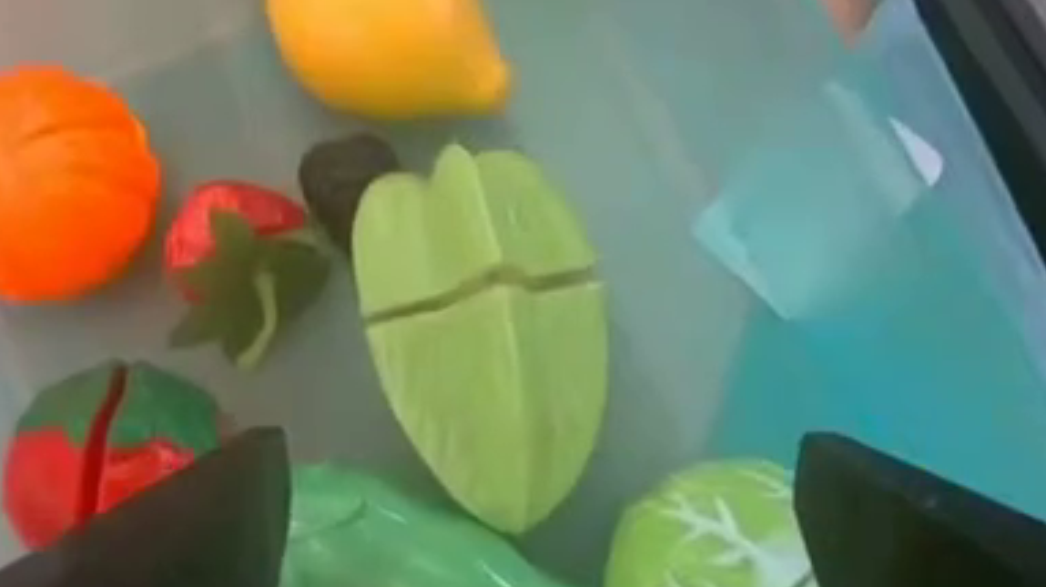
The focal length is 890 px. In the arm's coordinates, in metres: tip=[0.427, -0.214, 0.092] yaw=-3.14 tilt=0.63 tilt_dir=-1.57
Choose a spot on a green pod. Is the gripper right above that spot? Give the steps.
Green pod: pixel (397, 571)
Spot straight below the gripper: (504, 532)
Gap right in the picture ≈ -0.021 m
Gap up in the picture ≈ -0.008 m
Picture right, in the arm's axes = (cos(yaw), sin(yaw)) = (cos(-3.14), sin(-3.14)) = (-1.000, -0.002)
Picture up, in the arm's axes = (-sin(yaw), cos(yaw)) = (0.002, -1.000)
Move = gap right × picture right + gap up × picture up = -0.021 × (-1.000, -0.002) + (-0.008) × (0.002, -1.000) = (0.021, 0.008) m
Target = tip + move = (0.427, -0.214) + (0.021, 0.008) = (0.448, -0.206) m
Distance to move = √(0.021² + 0.008²) = 0.022 m
Lined up (within 0.02 m)? 0.022 ≥ 0.02, so no
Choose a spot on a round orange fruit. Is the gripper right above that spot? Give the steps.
Round orange fruit: pixel (34, 167)
Spot straight below the gripper: (504, 532)
Gap right in the picture ≈ -0.097 m
Gap up in the picture ≈ 0.072 m
Picture right, in the arm's axes = (cos(yaw), sin(yaw)) = (cos(-3.14), sin(-3.14)) = (-1.000, -0.002)
Picture up, in the arm's axes = (-sin(yaw), cos(yaw)) = (0.002, -1.000)
Move = gap right × picture right + gap up × picture up = -0.097 × (-1.000, -0.002) + 0.072 × (0.002, -1.000) = (0.097, -0.072) m
Target = tip + move = (0.427, -0.214) + (0.097, -0.072) = (0.524, -0.286) m
Distance to move = √(0.097² + (-0.072)²) = 0.121 m
Lined up (within 0.02 m)? 0.121 ≥ 0.02, so no
